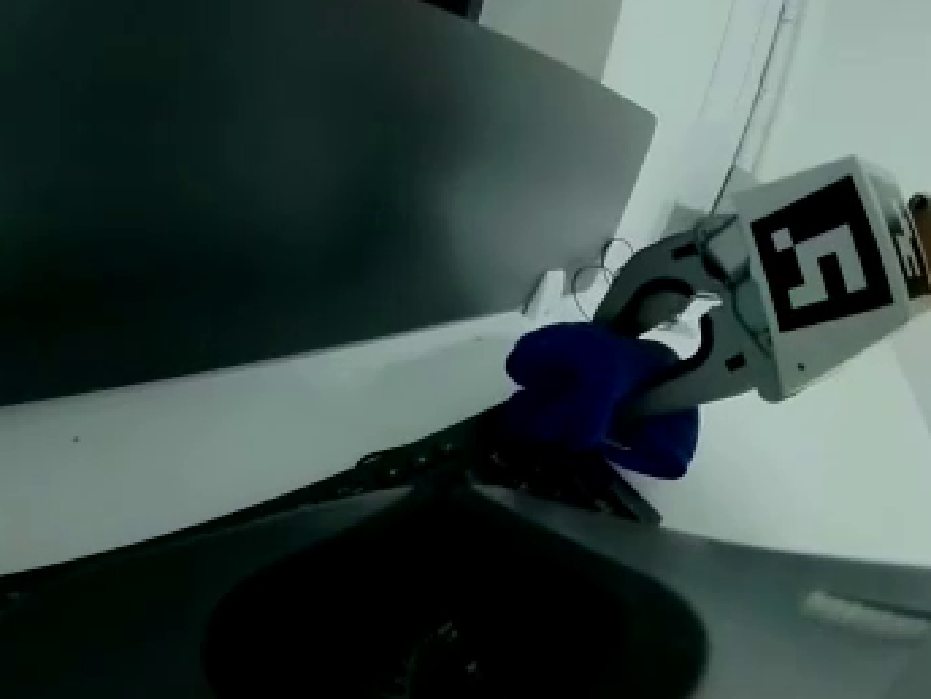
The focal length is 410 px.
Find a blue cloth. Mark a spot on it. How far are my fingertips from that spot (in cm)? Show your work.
Where the fingertips would meet: pixel (472, 480), depth ≈ 11.0 cm
Blue cloth: pixel (577, 375), depth ≈ 22.5 cm
Ahead = object depth - fingertip depth = 22.5 - 11.0 = 11.5 cm
Right of the fingertips ≈ 6.9 cm
Down from the fingertips ≈ -0.6 cm
Total distance = sqrt(ahead^2 + right^2 + down^2) = sqrt(11.5^2 + 6.9^2 + (-0.6)^2) = 13.4 cm
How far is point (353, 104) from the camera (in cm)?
22.4
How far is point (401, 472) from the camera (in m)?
0.208
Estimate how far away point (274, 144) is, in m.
0.208
